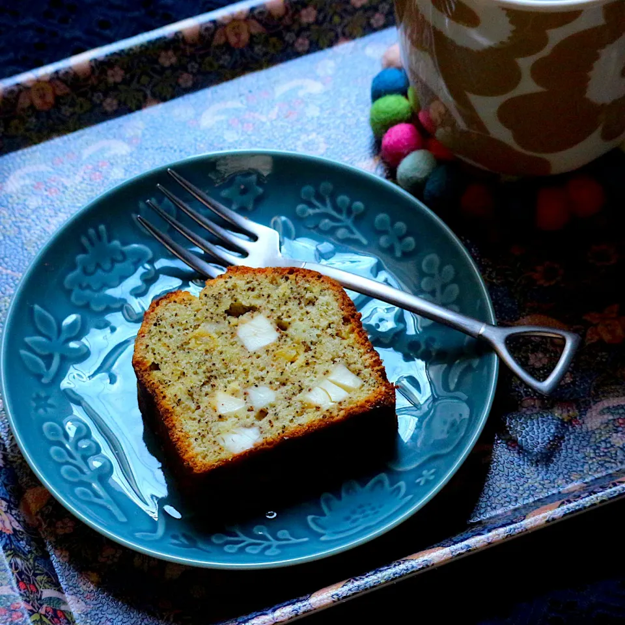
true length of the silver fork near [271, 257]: 0.157 meters
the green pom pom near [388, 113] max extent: 0.016 meters
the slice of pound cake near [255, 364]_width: 0.076 meters
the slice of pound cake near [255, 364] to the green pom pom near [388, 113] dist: 0.120 meters
